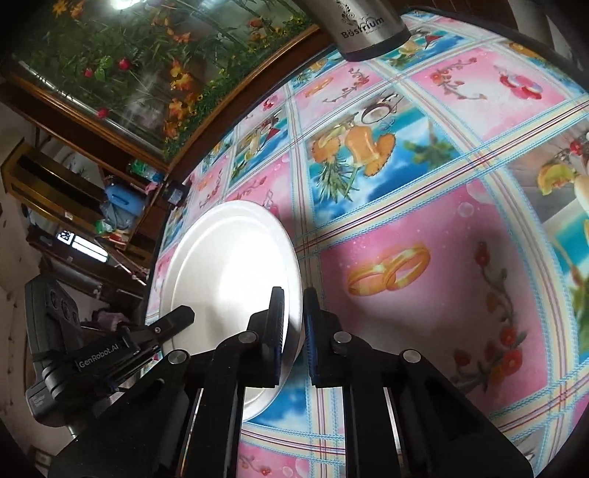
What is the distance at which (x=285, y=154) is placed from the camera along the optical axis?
0.849 feet

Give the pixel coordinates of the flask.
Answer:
[367,29]

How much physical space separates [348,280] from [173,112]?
1.33 metres

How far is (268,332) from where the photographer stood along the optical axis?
83mm

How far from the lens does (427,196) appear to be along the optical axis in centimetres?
12.3

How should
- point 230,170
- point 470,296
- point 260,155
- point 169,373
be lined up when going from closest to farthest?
point 169,373 → point 470,296 → point 260,155 → point 230,170

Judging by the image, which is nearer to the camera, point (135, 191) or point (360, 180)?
point (360, 180)

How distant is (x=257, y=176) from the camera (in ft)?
0.92

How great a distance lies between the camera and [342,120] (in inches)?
8.35

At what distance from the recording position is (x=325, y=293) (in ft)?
0.48

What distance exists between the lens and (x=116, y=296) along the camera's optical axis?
9.867 ft

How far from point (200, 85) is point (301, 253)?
1220 millimetres

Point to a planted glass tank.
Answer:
(129, 73)

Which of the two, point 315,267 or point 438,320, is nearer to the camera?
point 438,320

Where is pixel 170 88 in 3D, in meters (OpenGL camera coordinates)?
(-0.648, 0.812, -0.881)

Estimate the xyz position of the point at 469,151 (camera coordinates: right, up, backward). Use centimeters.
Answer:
(11.9, 5.9, -10.8)

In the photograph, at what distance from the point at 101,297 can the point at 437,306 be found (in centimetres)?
500.3

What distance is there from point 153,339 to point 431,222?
0.21m

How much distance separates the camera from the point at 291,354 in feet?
0.29
